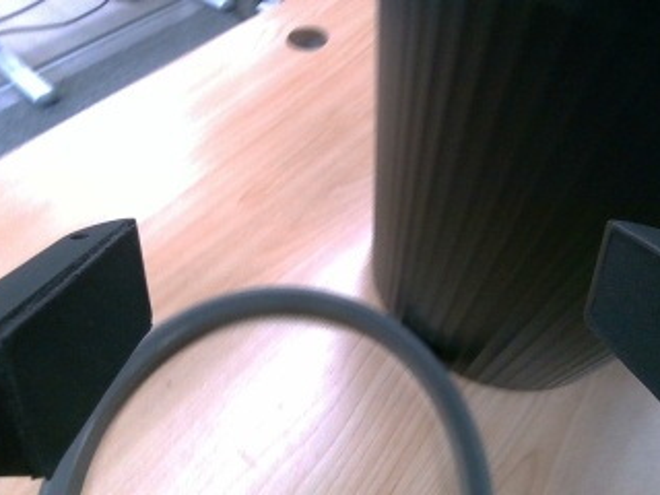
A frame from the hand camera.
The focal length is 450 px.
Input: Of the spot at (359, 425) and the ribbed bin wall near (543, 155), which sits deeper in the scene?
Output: spot at (359, 425)
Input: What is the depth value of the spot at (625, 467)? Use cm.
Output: 26.7
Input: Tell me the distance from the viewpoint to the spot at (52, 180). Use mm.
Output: 406
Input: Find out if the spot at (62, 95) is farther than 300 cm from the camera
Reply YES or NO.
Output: NO
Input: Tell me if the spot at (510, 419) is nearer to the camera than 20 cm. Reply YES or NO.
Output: NO
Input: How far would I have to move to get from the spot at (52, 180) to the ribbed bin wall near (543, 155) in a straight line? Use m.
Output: 0.417
